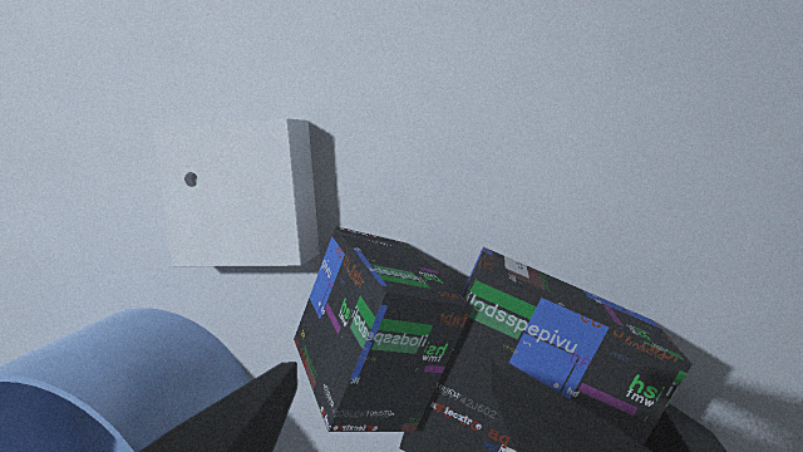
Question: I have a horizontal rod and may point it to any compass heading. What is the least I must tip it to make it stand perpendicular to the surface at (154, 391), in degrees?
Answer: Around 0 degrees.

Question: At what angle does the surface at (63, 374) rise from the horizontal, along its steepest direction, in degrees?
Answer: Around 90 degrees.

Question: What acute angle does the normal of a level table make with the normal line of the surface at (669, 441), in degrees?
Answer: Around 90 degrees.

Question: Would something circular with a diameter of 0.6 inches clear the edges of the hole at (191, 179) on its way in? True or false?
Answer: False.

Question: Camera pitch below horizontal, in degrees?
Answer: Around 75 degrees.

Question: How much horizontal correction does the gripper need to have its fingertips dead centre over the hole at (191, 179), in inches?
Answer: Around 6.0 inches.

